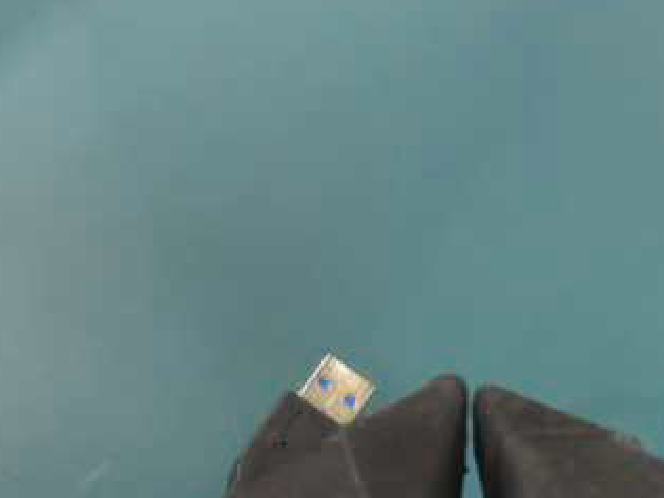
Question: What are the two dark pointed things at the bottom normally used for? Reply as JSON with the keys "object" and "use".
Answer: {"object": "gripper fingers", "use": "grasping and holding objects"}

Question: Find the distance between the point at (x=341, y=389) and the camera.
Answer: roughly 10.6in

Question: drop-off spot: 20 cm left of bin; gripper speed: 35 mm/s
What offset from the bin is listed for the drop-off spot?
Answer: The drop-off spot is listed as 20 cm left of the bin.

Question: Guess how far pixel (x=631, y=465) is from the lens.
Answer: roughly 4.1in

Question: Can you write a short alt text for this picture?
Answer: Dark gripper fingers over a plain teal surface, with a small metallic USB-style connector showing at the edge of one of them.

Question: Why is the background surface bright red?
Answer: It isn't red; it's teal.

